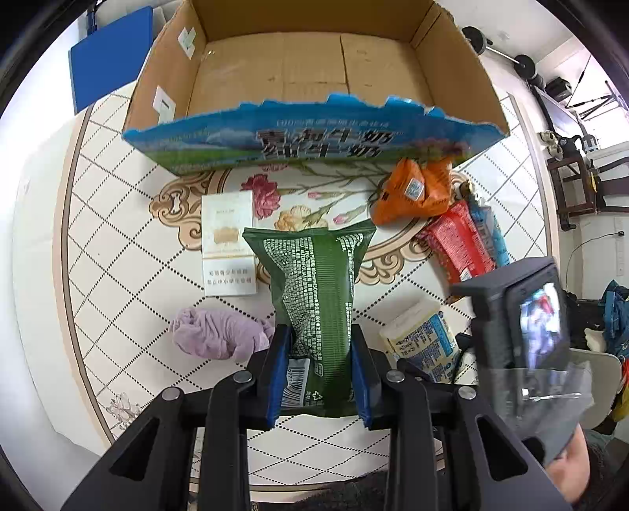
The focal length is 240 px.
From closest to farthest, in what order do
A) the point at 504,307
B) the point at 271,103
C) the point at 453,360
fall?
the point at 504,307, the point at 271,103, the point at 453,360

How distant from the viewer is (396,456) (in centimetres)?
4.5

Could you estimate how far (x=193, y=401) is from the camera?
0.07 m

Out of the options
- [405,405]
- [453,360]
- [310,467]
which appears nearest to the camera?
[405,405]

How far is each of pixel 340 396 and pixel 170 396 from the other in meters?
0.08

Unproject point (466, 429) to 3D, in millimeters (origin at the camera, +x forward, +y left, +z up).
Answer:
(47, -43, -47)

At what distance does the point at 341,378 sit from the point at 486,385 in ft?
0.27

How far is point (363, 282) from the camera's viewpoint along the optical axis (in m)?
0.24

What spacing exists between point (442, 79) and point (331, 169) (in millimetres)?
202

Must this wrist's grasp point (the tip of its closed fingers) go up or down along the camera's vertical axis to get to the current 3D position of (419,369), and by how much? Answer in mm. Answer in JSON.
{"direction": "down", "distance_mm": 66}

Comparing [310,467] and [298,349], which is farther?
[310,467]

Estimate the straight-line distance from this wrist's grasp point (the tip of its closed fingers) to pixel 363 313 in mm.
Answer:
118

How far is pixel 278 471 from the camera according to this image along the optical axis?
236 millimetres

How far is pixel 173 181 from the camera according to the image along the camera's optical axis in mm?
220

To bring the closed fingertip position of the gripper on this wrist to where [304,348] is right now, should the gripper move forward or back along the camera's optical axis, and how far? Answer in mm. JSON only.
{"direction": "back", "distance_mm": 21}

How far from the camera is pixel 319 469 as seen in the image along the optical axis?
24.0cm

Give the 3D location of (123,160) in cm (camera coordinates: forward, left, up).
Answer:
(21.3, 24.7, 13.6)

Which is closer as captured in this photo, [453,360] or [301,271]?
[301,271]

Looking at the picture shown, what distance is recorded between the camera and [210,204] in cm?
22.0

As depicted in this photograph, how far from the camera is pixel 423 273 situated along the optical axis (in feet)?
0.80

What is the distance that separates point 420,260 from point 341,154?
138mm

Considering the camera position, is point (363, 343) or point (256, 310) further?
point (256, 310)

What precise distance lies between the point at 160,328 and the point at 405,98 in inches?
15.70

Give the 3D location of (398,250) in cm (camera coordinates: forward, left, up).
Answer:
(24.0, -8.5, 1.5)

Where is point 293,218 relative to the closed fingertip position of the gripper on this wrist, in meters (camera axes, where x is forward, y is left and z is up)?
(0.100, 0.022, 0.080)

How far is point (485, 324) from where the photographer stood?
9.9 centimetres

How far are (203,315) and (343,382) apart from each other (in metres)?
0.15
